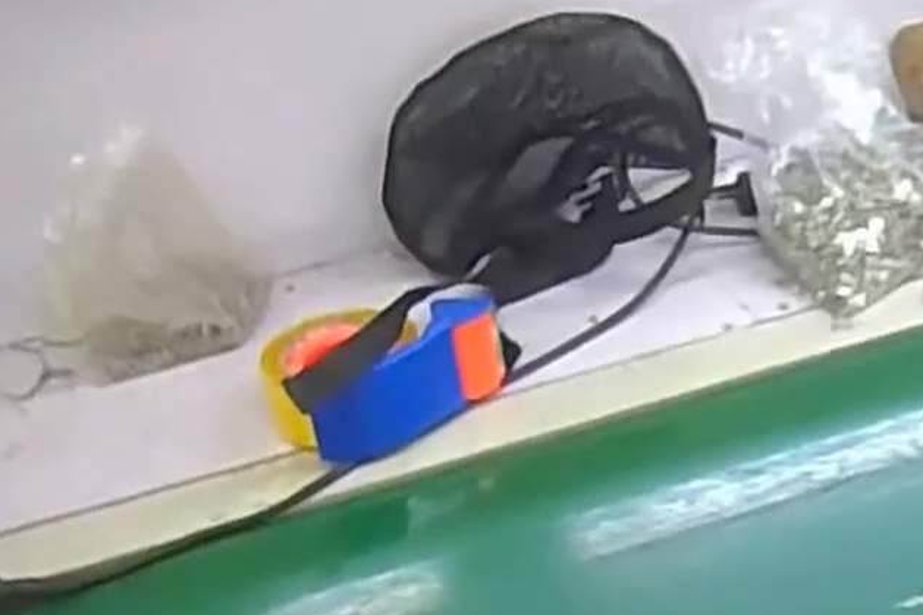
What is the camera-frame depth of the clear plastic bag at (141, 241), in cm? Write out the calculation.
Edge pixels: (137, 129), (137, 378)
True size parallel to the image plane ≈ 17.9 cm
Size in pixels = 378 − 129 = 249 px
Focal length ≈ 1170 px
Distance from the camera = focal length × true size / size in pixels = 1170 × 17.9 / 249 = 84.1 cm
